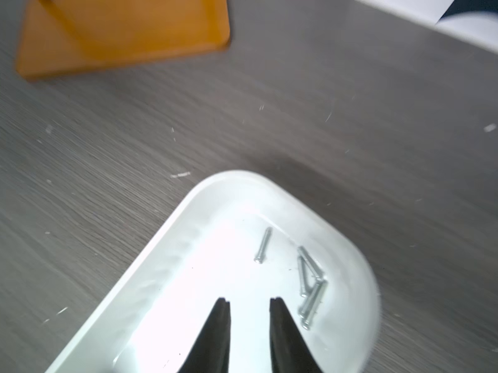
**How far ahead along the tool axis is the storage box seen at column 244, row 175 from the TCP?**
about 0.081 m

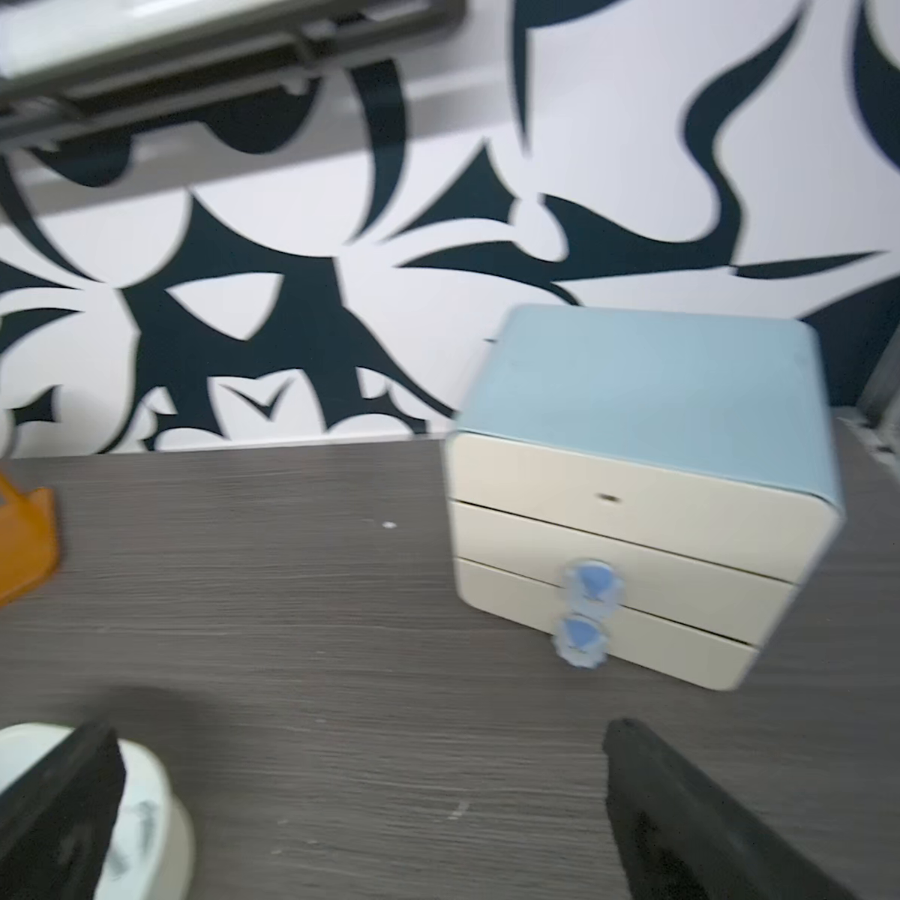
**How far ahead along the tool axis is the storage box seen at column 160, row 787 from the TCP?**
about 0.102 m

